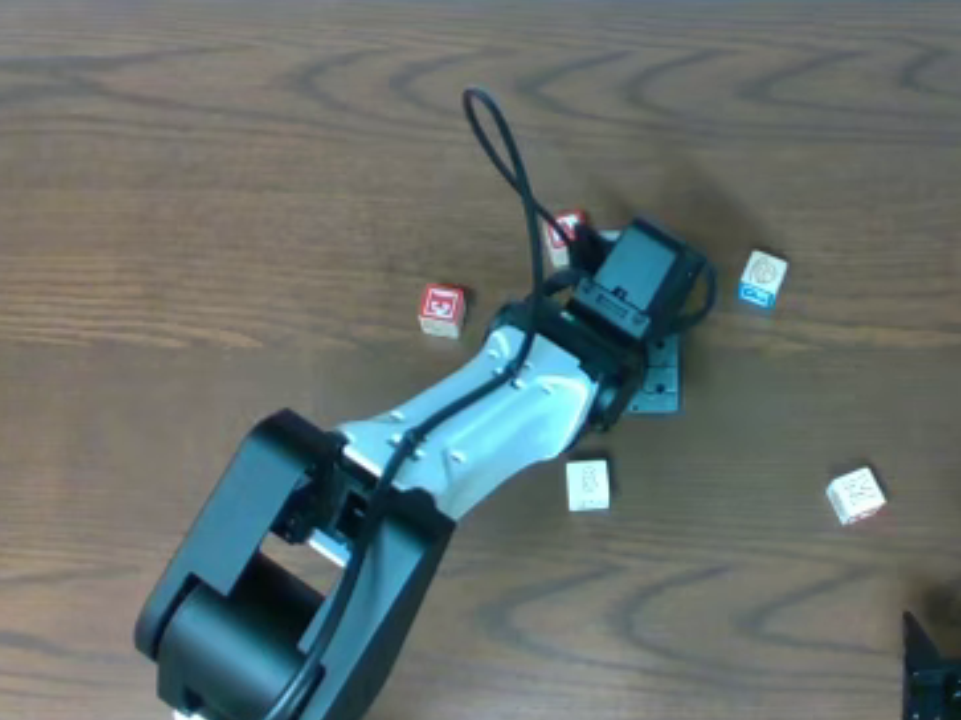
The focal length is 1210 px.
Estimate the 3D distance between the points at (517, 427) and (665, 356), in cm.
27.5
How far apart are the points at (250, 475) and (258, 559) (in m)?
0.05
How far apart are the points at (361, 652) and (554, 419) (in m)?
0.19
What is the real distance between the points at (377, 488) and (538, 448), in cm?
14.6
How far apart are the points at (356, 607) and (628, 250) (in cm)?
31.7
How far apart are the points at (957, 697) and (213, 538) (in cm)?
44.7
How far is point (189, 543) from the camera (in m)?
0.50
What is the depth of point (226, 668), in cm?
49.5
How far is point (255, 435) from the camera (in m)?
0.49
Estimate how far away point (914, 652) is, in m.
0.75
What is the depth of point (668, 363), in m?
0.84
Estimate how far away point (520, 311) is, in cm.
66.8
